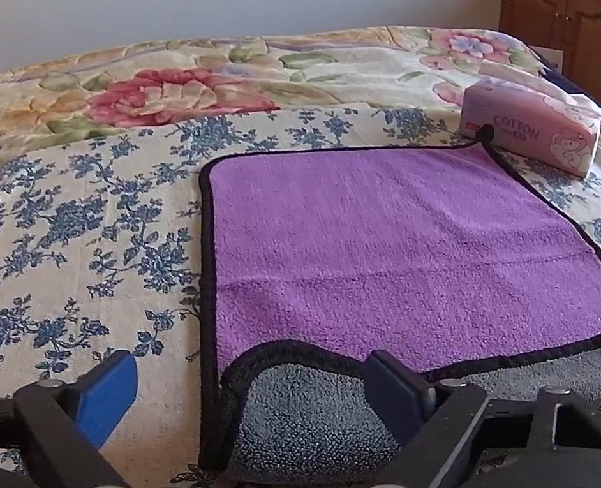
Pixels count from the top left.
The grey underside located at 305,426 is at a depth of 6 inches.
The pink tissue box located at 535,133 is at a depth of 17 inches.
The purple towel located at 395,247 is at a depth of 12 inches.
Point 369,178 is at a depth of 15 inches.
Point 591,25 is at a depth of 46 inches.
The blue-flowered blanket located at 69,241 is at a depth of 12 inches.
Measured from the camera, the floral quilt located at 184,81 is 26 inches away.
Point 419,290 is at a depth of 10 inches.
